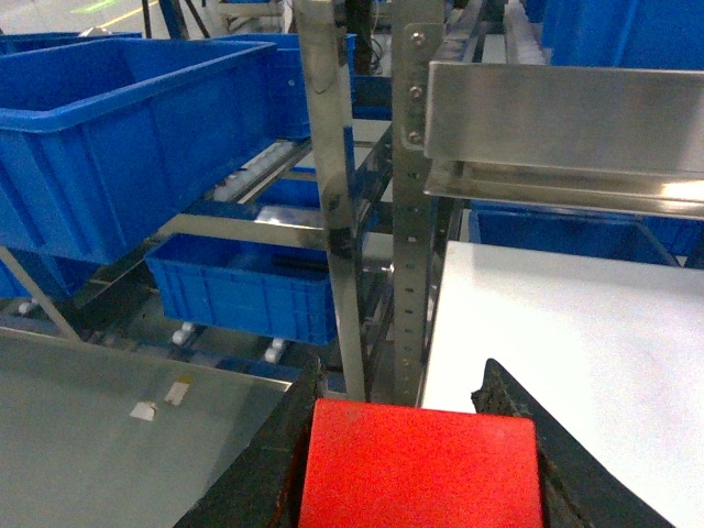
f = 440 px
| the magnetic block located at (418, 468) camera depth | 6 cm. |
| the white tabletop located at (561, 331) range from camera | 38 cm. |
| depth to pixel (351, 196) | 54 cm. |
| farther target (pixel (545, 369), pixel (411, 317)) | Pixel (411, 317). |
| proximity winner pixel (235, 304) vs pixel (149, 171) | Pixel (149, 171). |
| real distance the white tabletop located at (561, 331) to the magnetic block located at (418, 468) | 36 cm. |
| camera depth of pixel (352, 213) | 55 cm. |
